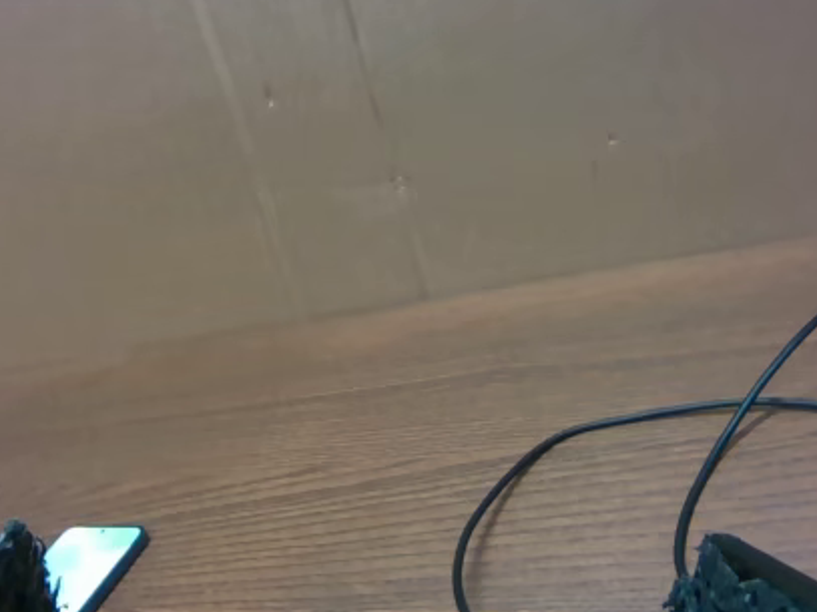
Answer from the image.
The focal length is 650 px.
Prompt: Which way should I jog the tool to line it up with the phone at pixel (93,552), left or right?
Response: left

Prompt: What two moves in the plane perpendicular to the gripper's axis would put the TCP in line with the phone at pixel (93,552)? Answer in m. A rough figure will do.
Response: 0.19 metres left, 0.24 metres down

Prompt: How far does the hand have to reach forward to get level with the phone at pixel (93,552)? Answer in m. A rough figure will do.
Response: approx. 0.25 metres

